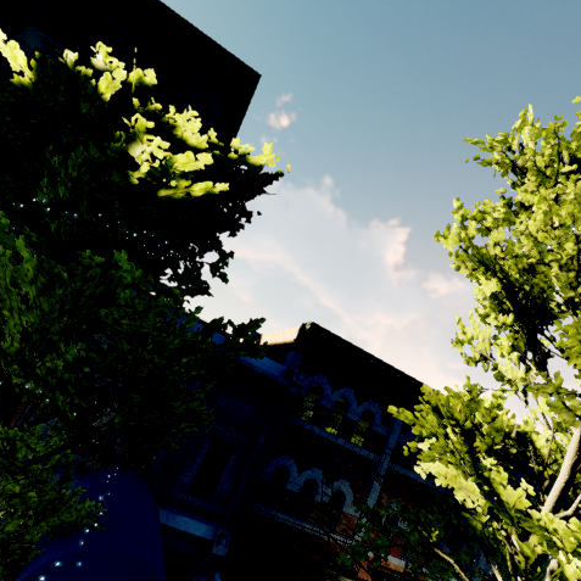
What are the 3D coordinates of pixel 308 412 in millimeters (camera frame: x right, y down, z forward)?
(571, 3669, 11464)

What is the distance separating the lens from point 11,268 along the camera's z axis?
159 inches

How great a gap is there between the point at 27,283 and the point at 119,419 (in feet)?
8.02

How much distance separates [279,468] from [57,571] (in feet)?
22.7

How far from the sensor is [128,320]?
4540mm

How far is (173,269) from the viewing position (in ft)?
25.4

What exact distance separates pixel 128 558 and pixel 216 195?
5.42 metres

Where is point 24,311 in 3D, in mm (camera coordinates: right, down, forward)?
(-2738, 229, 4128)

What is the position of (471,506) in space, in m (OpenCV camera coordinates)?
(4.02, 4.77, 8.24)

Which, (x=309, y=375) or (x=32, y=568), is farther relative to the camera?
(x=309, y=375)

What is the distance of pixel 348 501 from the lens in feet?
36.9

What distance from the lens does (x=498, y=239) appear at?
913cm

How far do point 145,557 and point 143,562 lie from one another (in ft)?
0.32

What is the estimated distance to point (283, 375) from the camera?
9668 millimetres

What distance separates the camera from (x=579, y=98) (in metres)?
8.30

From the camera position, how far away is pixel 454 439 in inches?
340

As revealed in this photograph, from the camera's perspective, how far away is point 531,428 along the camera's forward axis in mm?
8536

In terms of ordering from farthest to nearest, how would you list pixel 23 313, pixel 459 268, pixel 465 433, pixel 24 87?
pixel 459 268, pixel 465 433, pixel 24 87, pixel 23 313

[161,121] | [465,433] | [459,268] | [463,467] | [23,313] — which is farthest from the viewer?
[459,268]

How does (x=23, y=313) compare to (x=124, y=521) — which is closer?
(x=23, y=313)

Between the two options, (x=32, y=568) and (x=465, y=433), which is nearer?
(x=32, y=568)

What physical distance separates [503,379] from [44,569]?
1181 centimetres

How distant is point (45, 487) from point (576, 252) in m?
10.7
